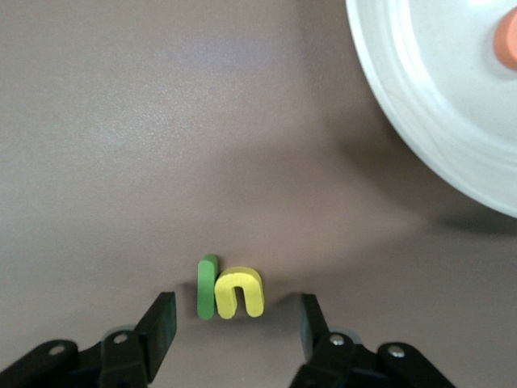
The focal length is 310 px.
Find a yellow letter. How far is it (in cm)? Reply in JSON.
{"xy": [245, 278], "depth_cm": 14.9}
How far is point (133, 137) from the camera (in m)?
0.149
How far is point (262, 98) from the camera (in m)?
0.141
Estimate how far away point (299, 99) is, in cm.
13.9
